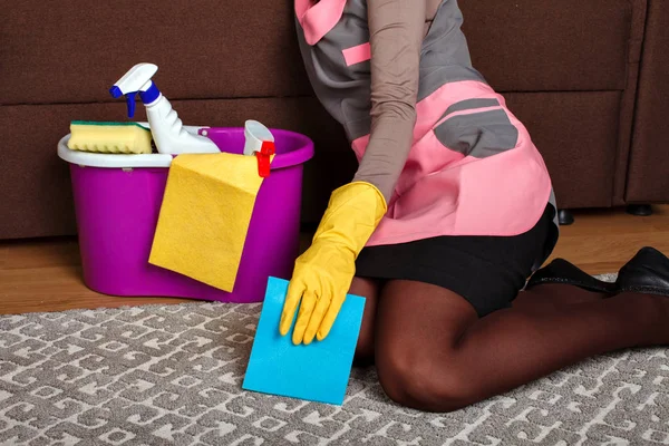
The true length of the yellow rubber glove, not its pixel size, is 0.3 meters.
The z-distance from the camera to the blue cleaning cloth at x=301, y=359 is 2.1 meters.
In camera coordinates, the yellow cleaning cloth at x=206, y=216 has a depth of 2.4 meters.
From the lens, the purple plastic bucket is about 2.4 meters away.
